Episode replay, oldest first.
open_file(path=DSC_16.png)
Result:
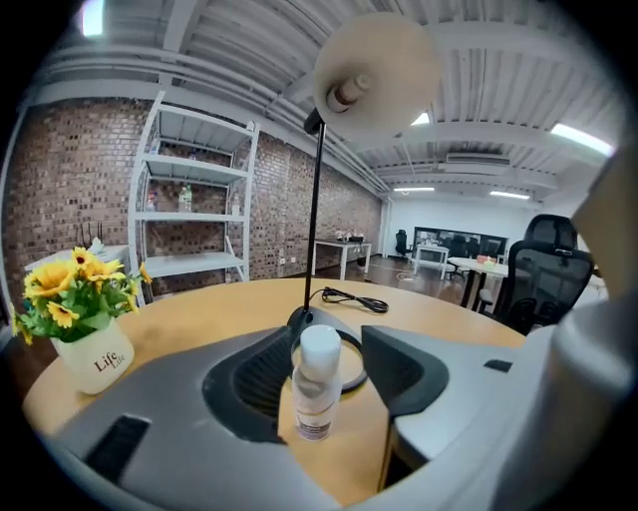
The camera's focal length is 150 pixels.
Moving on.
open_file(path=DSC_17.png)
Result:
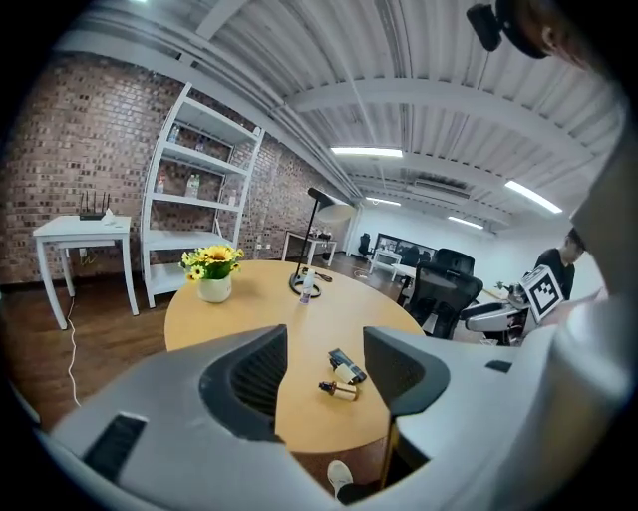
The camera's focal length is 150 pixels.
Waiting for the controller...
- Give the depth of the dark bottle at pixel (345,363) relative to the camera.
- Depth: 0.3 metres.
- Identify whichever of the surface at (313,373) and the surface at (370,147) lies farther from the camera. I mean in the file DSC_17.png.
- The surface at (370,147) is further away.
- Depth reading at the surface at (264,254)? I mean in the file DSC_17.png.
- About 2.9 metres from the camera.
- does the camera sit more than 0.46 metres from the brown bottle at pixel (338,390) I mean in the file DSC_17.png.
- No
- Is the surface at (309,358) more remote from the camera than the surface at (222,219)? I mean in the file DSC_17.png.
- No
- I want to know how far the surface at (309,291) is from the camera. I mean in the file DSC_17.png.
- 0.6 metres, roughly.
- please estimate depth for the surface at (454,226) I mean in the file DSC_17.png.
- The camera is 4.2 metres from the surface at (454,226).
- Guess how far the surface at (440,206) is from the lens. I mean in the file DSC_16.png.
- 4.2 metres, roughly.
